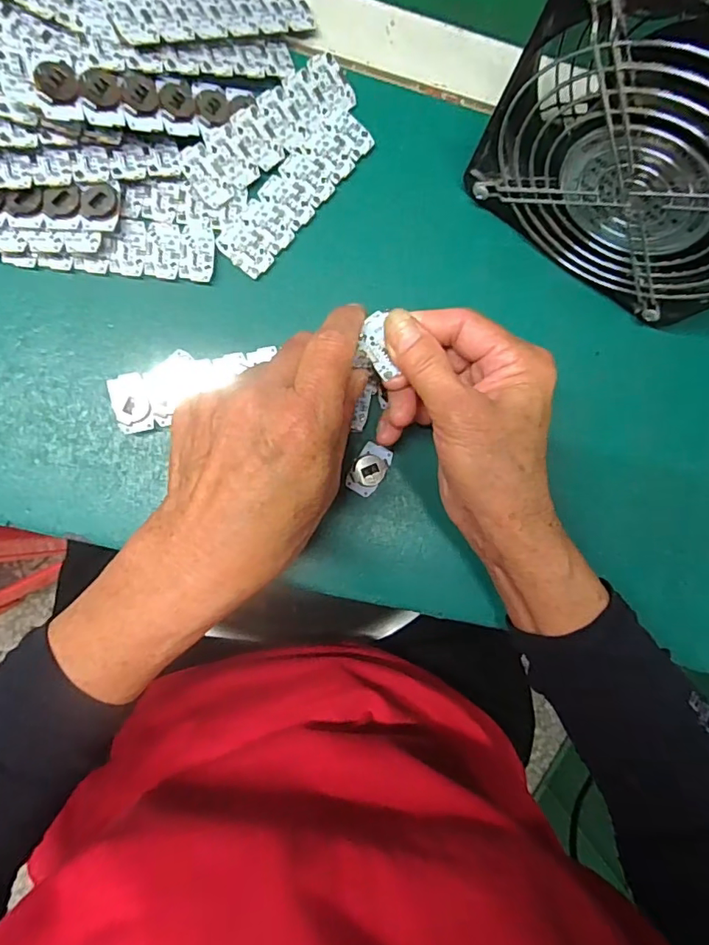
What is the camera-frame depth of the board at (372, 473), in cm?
28.9
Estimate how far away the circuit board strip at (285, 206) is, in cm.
28.8
